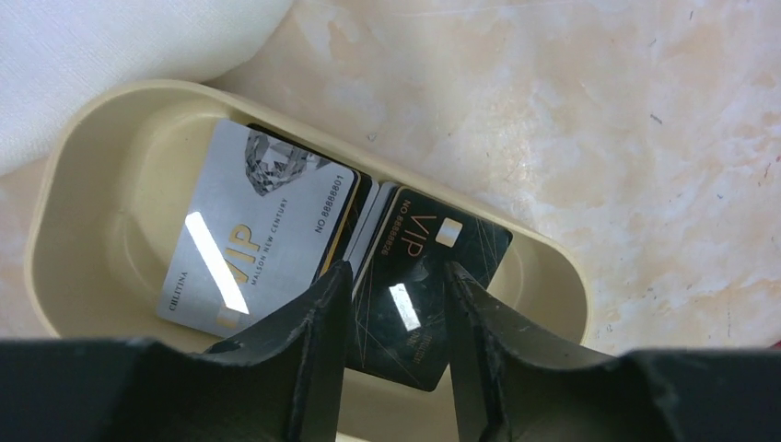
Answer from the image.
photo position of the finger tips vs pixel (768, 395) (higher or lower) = higher
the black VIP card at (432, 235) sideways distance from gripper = 1.5 cm to the right
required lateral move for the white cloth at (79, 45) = left
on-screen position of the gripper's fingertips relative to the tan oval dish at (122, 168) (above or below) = below
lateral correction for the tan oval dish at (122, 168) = 10.6 cm to the left
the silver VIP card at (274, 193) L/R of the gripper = left
